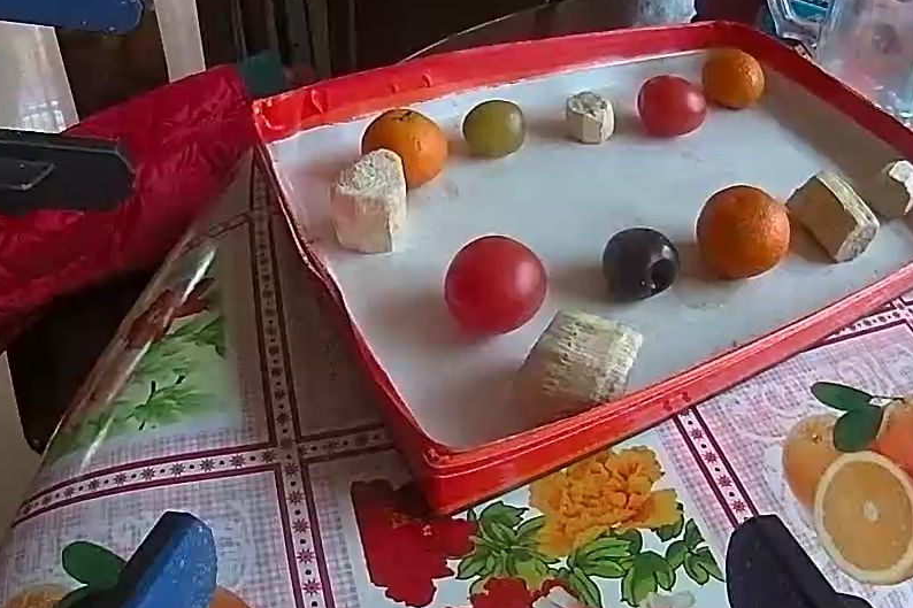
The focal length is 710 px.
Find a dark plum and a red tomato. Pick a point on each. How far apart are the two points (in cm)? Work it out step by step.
Dark plum: pixel (639, 262), depth ≈ 23.7 cm
Red tomato: pixel (496, 285), depth ≈ 21.8 cm
Gap across the image ≈ 5.1 cm
Depth gap = 23.7 − 21.8 = 1.9 cm
Straight-line distance = √(gap across the image² + depth gap²) = √(5.1² + 1.9²) = 5.4 cm
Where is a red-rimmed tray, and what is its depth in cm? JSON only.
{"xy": [675, 316], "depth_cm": 24.4}
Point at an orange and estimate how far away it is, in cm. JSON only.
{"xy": [743, 231], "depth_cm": 24.2}
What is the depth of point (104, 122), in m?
0.67
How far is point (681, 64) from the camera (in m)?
0.38
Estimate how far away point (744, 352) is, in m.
0.20
